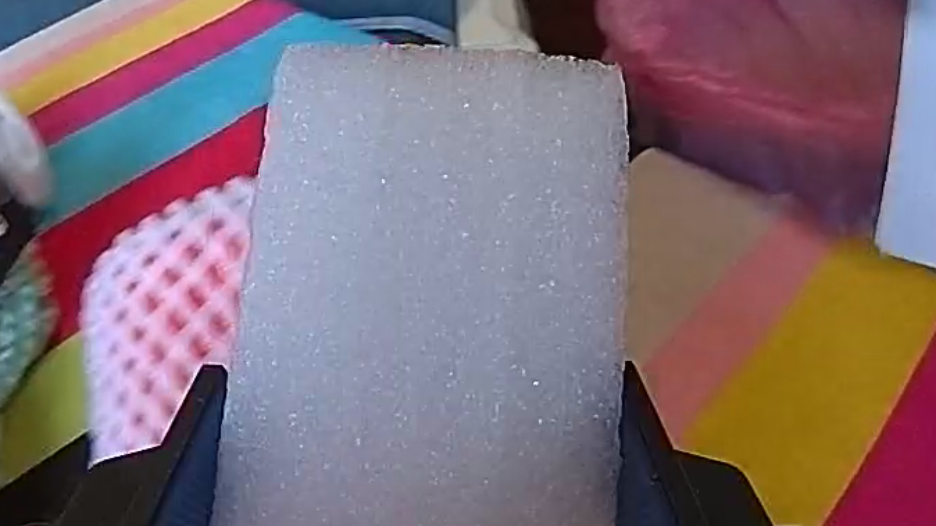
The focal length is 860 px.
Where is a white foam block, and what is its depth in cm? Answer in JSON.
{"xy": [424, 357], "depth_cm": 10.6}
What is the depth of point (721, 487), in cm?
8.8
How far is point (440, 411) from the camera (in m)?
0.10
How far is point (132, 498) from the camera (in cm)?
8.6
